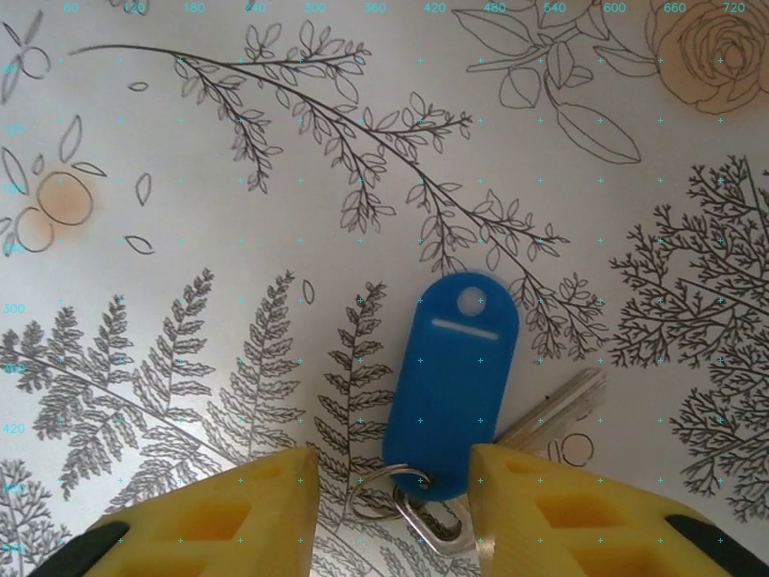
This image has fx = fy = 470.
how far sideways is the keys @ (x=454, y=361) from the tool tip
13 millimeters right.
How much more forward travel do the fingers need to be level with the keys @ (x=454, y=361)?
12 millimeters.
